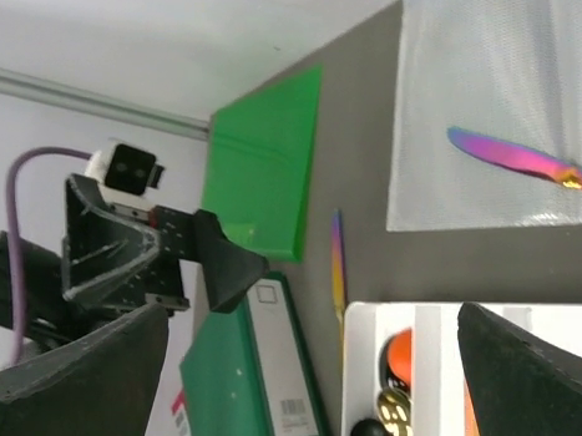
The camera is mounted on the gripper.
Need depth of the point at 344,193 from the camera. (in millimeters) Digits only.
540
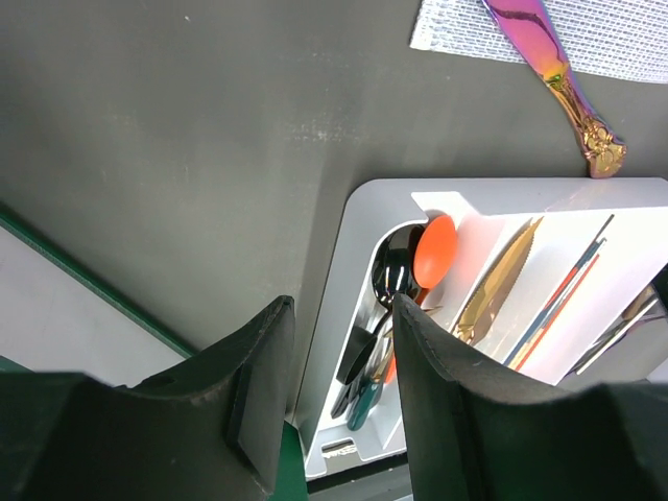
Need depth of the point at 279,146 from the camera. (in millimeters) Digits only.
177
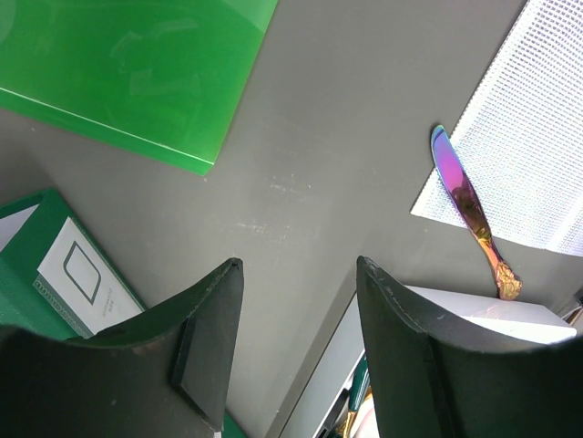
Need depth of the point at 417,157 from the camera. (in millimeters) Digits only.
244
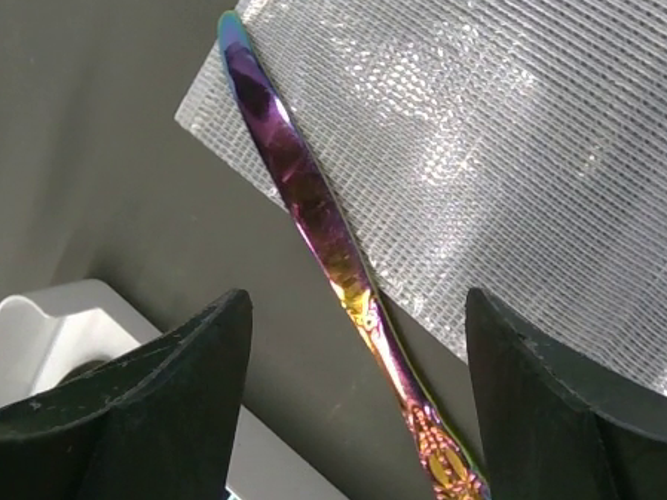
Need depth of the point at 75,420 from the camera. (in millimeters) Digits only.
71
